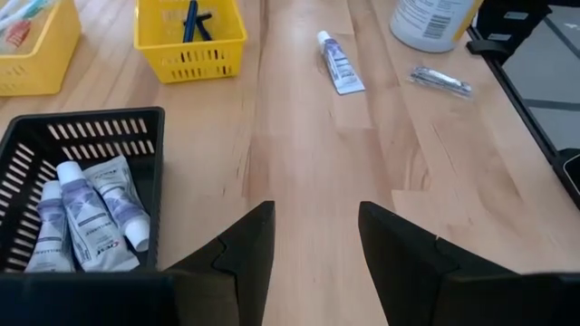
### In which horizontal direction must the black basket at (x=87, y=137) be translated to be centred in the frame?
right

### On which side of the white tube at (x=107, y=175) do the gripper's jaws appear in the photo, left or right?
right

